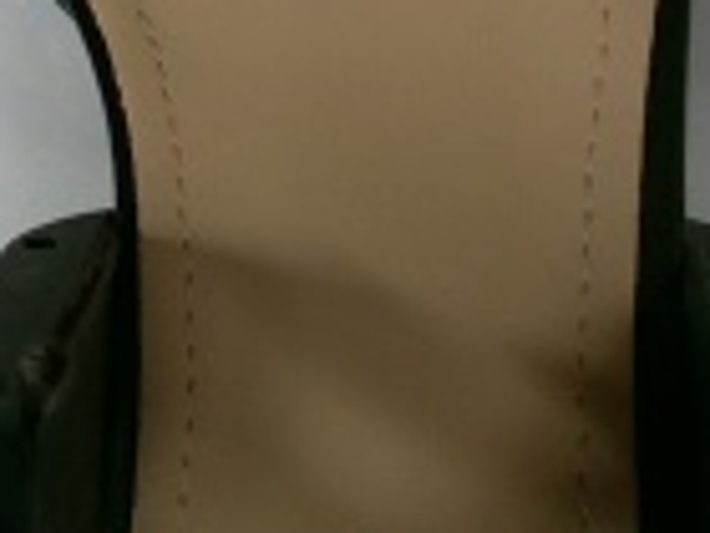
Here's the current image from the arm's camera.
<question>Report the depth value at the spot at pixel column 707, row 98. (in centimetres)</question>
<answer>12.8</answer>
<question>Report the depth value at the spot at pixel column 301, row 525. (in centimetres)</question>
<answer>7.6</answer>
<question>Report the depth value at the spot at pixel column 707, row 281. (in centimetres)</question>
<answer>8.3</answer>
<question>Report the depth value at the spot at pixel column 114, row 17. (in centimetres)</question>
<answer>8.2</answer>
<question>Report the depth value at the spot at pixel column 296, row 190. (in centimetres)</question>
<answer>7.9</answer>
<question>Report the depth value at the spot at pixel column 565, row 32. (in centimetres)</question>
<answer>7.9</answer>
